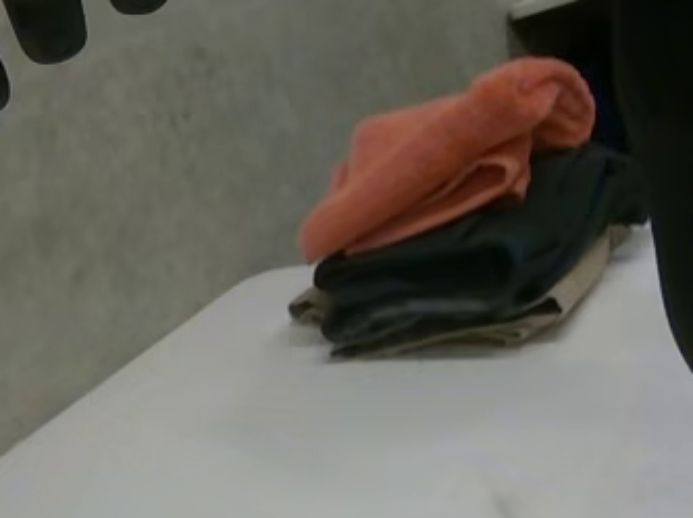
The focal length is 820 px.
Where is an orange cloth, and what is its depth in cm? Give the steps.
Pixel: (446, 157)
Opposite edges: (313, 210), (591, 98)
Apparent size = √((591 - 313)² + (210 - 98)²) = 300 px
Real size ≈ 22.2 cm
Depth = focal length · real size / apparent size = 820 · 22.2 / 300 = 60.7 cm
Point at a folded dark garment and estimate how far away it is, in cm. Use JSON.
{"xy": [477, 271], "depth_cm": 55.3}
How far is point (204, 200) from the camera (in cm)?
97.9
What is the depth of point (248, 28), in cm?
106.0
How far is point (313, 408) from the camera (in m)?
0.60
